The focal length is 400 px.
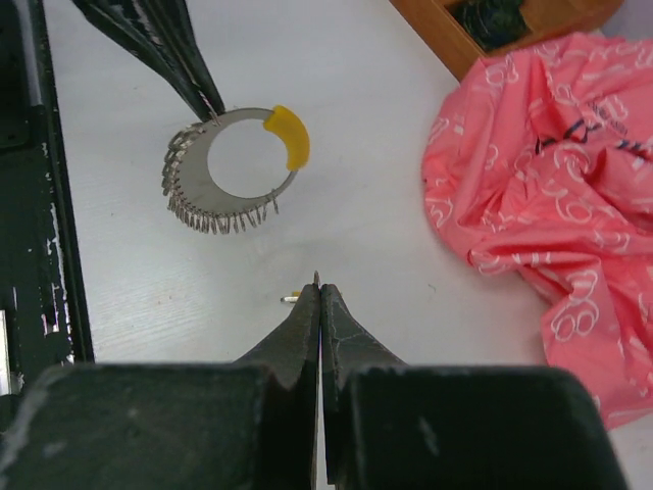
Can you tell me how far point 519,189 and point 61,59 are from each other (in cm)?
49.6

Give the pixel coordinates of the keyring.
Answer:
(230,168)

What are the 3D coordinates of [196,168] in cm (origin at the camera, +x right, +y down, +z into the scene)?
(-7.1, -4.2, 21.7)

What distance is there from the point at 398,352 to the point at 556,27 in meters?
0.43

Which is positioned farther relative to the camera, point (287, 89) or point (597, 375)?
point (287, 89)

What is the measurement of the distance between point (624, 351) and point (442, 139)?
25.4 cm

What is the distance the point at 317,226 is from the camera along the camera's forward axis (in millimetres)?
393

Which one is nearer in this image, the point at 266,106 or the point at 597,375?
the point at 597,375

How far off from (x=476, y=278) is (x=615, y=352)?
12.8 cm

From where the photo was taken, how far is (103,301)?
344mm

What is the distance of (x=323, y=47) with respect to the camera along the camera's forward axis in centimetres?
47.7

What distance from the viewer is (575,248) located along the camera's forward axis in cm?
34.9

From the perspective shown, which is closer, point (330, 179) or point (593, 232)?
point (593, 232)

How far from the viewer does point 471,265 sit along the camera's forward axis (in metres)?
0.37

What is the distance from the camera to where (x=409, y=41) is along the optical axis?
0.50 m

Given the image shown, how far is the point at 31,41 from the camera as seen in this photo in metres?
0.43

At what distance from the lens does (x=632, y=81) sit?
0.45 m

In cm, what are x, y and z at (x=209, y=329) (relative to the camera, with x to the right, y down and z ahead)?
(-10.2, 7.2, 34.7)
